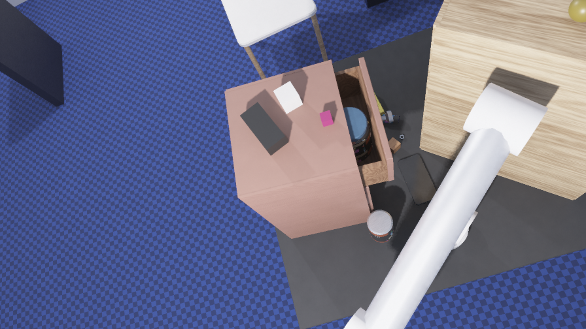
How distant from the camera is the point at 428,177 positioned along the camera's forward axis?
121.5cm

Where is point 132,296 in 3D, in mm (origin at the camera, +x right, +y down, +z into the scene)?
(-881, 723, 2318)

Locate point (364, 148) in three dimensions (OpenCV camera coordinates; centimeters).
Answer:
(15.4, -3.4, 90.8)

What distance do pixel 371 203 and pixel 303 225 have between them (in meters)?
0.190

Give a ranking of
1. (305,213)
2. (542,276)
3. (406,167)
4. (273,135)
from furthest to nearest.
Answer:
(542,276)
(406,167)
(305,213)
(273,135)

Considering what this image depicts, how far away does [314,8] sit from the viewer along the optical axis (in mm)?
2133

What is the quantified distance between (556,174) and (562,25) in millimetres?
472

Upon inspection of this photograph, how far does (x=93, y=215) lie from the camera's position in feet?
8.387

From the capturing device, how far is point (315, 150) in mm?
846

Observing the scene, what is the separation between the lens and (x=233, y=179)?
2.421 m

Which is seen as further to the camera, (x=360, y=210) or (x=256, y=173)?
(x=360, y=210)

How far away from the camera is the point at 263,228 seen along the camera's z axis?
7.468 ft

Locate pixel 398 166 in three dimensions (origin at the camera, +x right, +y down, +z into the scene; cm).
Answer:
(31.2, 0.5, 124.8)

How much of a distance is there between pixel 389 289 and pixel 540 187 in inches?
25.54

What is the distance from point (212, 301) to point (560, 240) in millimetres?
1659

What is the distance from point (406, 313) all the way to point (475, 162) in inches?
11.23

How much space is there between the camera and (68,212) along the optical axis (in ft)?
8.548

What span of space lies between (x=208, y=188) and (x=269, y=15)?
101.4cm

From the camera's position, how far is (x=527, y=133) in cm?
67.7

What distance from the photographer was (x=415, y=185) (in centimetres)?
121.5

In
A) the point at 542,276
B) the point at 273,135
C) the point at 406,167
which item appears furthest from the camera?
the point at 542,276

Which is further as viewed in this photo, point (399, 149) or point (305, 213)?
point (399, 149)

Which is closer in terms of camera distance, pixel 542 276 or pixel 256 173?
pixel 256 173
